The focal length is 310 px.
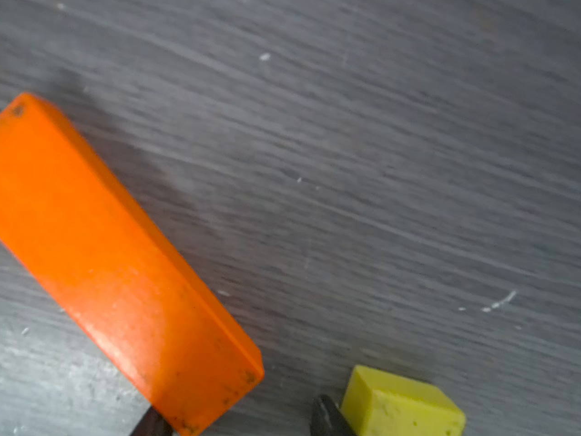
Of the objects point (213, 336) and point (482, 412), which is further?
point (482, 412)

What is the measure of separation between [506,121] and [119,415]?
0.146m

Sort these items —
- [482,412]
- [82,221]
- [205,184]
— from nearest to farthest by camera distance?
1. [82,221]
2. [205,184]
3. [482,412]

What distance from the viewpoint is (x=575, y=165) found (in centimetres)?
10.7

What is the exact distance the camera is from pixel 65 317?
0.082 meters

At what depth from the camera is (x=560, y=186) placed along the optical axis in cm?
10.7

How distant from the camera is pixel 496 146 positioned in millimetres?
102

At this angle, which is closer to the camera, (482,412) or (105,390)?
(105,390)

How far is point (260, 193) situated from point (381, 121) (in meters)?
0.040

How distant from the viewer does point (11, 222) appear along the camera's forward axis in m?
0.064

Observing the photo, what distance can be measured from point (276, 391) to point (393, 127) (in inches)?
3.31

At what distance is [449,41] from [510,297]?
0.076m

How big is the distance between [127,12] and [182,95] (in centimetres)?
2.4

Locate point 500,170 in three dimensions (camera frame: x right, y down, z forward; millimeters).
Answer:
(62, -13, 103)

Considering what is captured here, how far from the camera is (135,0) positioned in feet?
0.263

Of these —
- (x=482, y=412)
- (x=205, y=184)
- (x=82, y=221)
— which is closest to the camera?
(x=82, y=221)

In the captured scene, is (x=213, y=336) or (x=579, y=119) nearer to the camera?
(x=213, y=336)

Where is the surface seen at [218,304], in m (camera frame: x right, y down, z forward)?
(-0.021, 0.023, 0.085)

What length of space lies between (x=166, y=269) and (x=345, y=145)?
60mm

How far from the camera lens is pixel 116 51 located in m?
0.080

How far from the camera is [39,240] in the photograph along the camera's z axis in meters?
0.065

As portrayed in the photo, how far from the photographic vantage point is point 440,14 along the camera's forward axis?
3.78 inches

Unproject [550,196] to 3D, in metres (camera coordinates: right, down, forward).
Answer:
(0.079, -0.006, 0.107)
